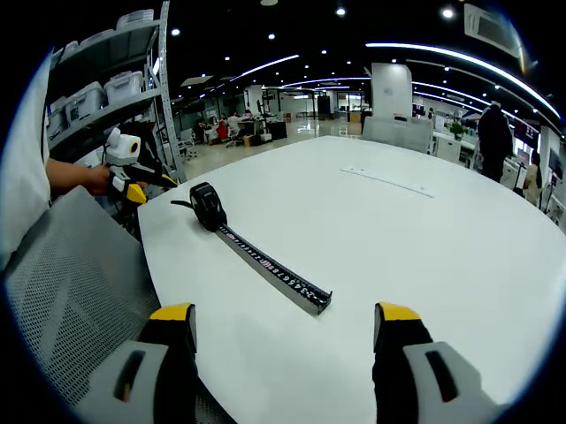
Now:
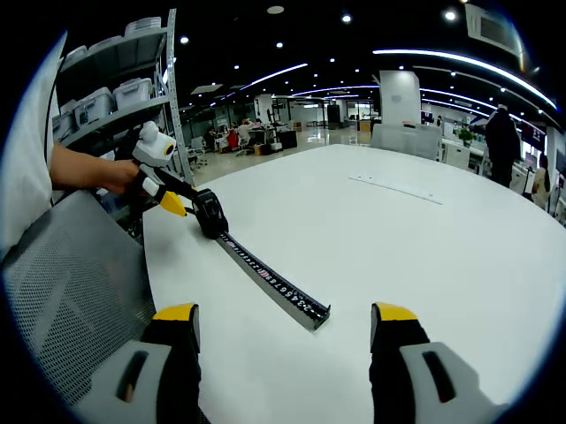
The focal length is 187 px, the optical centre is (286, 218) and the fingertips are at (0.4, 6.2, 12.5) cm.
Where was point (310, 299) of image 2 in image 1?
[313, 286]
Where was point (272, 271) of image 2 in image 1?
[274, 261]
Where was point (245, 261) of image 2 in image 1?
[246, 252]
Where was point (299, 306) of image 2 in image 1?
[302, 293]
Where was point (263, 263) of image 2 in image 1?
[264, 254]
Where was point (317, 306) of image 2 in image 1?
[319, 293]
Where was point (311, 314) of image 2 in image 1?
[314, 301]
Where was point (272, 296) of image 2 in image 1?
[275, 285]
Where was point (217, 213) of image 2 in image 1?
[215, 206]
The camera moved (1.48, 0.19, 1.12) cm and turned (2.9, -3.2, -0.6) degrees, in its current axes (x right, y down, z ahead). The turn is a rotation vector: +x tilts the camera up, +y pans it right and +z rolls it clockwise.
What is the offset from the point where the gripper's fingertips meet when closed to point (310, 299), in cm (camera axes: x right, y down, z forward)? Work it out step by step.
In image 1: (313, 286)
Lens distortion: too large to triangulate
Depth ≈ 18.9 cm
Right of the camera ≈ 2.7 cm
Down from the camera ≈ 8.8 cm
From the fingertips = (right, down, depth) - fingertips = (2.7, 8.8, 18.9) - (0.4, 6.2, 12.5) = (2.3, 2.6, 6.4) cm
Between the fingers? no
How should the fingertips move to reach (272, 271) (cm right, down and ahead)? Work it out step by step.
In image 1: (274, 261)
Lens distortion: small
Corrected for the turn = (274, 261) rotated by (-2.9, 3.2, 0.6) degrees = (284, 271)
Disparity in x = 284 - 272 = 12 px
Pixels from centre = 284 - 286 = -2 px
Depth = (focal length × move right - pixels from centre × move ahead) / disparity = (187 × 1.48 - (-2) × 1.12) / 12 = (276.76 - (-2.24)) / 12 = 279 / 12 = 23.2 cm
Right of the camera ≈ -1.7 cm
Down from the camera ≈ 6.8 cm
From the fingertips = (right, down, depth) - fingertips = (-1.7, 6.8, 23.2) - (0.4, 6.2, 12.5) = (-2.1, 0.6, 10.7) cm
Between the fingers? no
